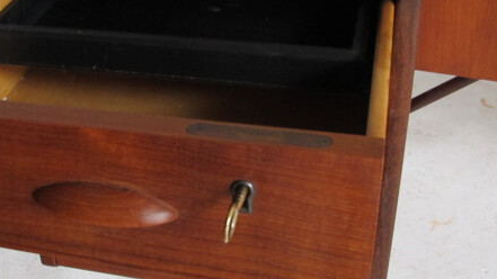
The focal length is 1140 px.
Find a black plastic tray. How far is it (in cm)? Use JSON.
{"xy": [187, 29], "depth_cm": 99.3}
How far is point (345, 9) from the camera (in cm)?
101.6
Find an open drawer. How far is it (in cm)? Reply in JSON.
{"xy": [143, 165], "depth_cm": 78.6}
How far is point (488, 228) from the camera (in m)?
1.374
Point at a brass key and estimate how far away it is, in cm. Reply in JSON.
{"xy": [238, 207], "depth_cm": 76.4}
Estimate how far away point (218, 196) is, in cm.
77.9
